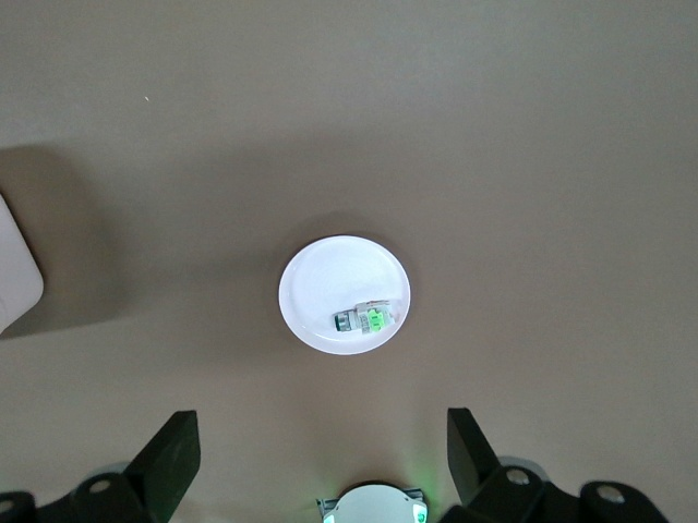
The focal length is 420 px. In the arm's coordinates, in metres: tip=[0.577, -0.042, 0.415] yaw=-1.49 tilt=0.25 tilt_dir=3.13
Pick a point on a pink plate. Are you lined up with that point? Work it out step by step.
Pink plate: at (315, 284)
Where the gripper would land: (346, 195)
Gap right in the picture ≈ -0.045 m
Gap up in the picture ≈ -0.126 m
Picture right, in the arm's axes = (cos(yaw), sin(yaw)) = (cos(-1.49), sin(-1.49)) = (0.081, -0.997)
Picture up, in the arm's axes = (-sin(yaw), cos(yaw)) = (0.997, 0.081)
Move = gap right * picture right + gap up * picture up = -0.045 * (0.081, -0.997) + (-0.126) * (0.997, 0.081) = (-0.129, 0.035) m
Goal = tip + move = (0.577, -0.042) + (-0.129, 0.035) = (0.448, -0.007) m
Length of the move = sqrt((-0.129)^2 + 0.035^2) = 0.134 m
Lined up (within 0.02 m)? 0.134 >= 0.02, so no
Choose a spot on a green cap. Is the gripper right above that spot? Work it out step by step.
Green cap: at (362, 319)
Where the gripper would land: (346, 195)
Gap right in the picture ≈ 0.021 m
Gap up in the picture ≈ -0.171 m
Picture right, in the arm's axes = (cos(yaw), sin(yaw)) = (cos(-1.49), sin(-1.49)) = (0.081, -0.997)
Picture up, in the arm's axes = (-sin(yaw), cos(yaw)) = (0.997, 0.081)
Move = gap right * picture right + gap up * picture up = 0.021 * (0.081, -0.997) + (-0.171) * (0.997, 0.081) = (-0.169, -0.035) m
Goal = tip + move = (0.577, -0.042) + (-0.169, -0.035) = (0.408, -0.077) m
Length of the move = sqrt((-0.169)^2 + (-0.035)^2) = 0.173 m
Lined up (within 0.02 m)? 0.173 >= 0.02, so no
